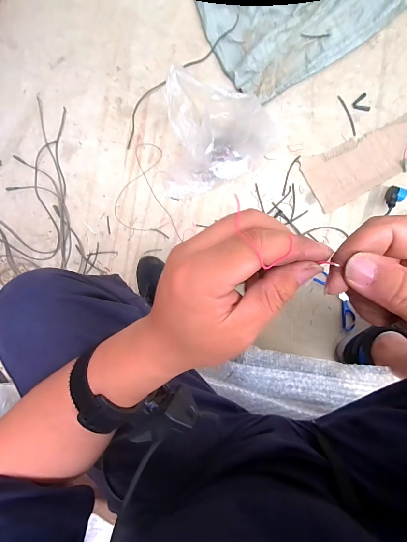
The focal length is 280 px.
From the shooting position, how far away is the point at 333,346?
71.2 centimetres

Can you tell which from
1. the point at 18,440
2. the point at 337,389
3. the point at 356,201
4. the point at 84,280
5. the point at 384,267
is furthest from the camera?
the point at 356,201

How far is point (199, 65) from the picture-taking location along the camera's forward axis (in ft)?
2.537

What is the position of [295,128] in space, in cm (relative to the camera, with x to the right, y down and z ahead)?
(24.3, -37.8, 73.6)

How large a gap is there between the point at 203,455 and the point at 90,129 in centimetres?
86.0

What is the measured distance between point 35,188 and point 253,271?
2.943 feet

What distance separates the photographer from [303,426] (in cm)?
39.4

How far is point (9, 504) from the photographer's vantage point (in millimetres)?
198

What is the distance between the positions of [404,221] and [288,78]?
0.771 meters

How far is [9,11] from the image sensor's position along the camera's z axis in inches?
33.80

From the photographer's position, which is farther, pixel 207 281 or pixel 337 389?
pixel 337 389

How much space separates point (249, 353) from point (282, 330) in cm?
27.5

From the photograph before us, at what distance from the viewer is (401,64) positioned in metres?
0.713

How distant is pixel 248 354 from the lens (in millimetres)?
517

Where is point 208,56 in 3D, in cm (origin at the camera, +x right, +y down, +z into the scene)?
(1.3, -59.1, 76.5)

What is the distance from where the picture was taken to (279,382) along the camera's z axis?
1.652ft

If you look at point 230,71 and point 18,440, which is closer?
point 18,440

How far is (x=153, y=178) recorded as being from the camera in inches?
30.81

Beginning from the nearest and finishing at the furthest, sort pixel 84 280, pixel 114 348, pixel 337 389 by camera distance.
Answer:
1. pixel 114 348
2. pixel 84 280
3. pixel 337 389

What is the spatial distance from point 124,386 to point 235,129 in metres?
0.607

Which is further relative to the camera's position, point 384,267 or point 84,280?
point 84,280

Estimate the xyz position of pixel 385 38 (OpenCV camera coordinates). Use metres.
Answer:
(0.471, -0.602, 0.717)

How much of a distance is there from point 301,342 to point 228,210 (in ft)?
1.331
